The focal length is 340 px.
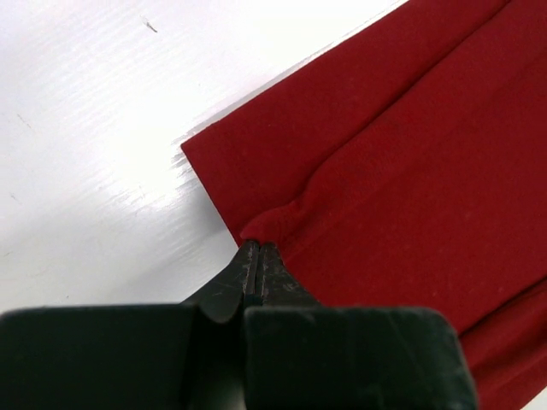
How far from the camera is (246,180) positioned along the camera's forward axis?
0.628 feet

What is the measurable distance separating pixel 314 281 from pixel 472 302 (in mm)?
115

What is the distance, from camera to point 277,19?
7.07 inches

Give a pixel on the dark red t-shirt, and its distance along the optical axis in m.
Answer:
(410, 171), 0.206 m

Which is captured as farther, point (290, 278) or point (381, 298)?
point (381, 298)

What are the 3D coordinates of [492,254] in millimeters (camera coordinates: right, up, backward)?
(148, -31, -226)

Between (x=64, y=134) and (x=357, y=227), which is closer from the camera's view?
(x=64, y=134)

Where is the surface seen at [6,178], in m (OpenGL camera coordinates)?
(-0.144, 0.017, -0.177)

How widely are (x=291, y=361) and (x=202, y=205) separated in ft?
0.557

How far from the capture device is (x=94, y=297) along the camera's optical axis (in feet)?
0.642

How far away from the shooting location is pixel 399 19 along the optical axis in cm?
18.6

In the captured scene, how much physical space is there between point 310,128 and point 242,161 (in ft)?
0.144

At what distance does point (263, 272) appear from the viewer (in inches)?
4.05

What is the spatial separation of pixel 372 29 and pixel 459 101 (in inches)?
2.68

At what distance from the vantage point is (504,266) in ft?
0.749

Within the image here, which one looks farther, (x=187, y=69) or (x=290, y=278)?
(x=187, y=69)

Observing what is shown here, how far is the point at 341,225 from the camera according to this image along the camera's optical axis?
0.208 m

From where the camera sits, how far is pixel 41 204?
182 mm
